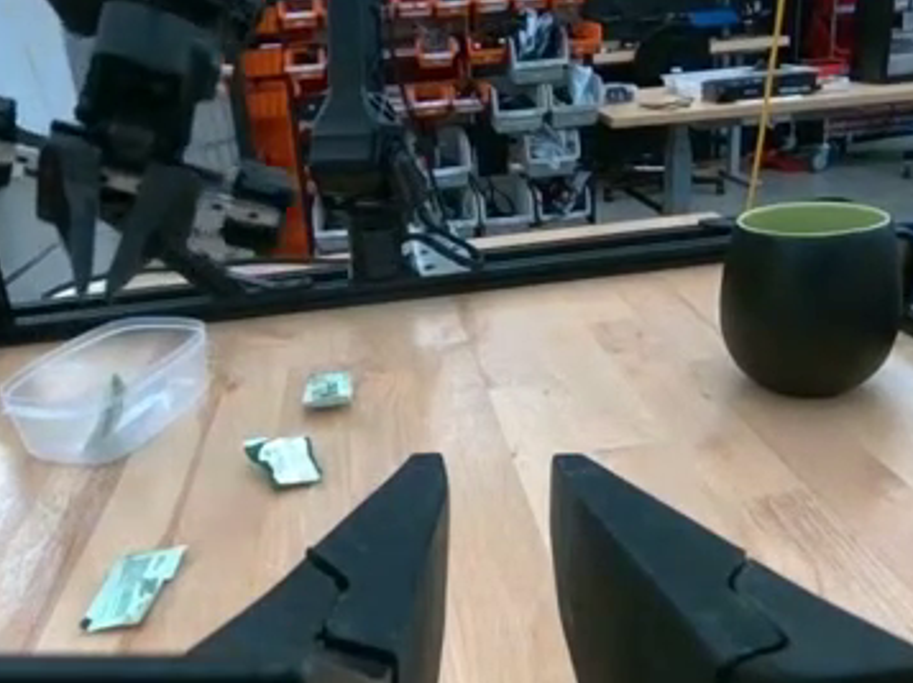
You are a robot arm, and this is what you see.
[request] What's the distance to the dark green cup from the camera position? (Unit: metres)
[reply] ~0.464 metres
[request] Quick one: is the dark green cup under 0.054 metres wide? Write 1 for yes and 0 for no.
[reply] 0
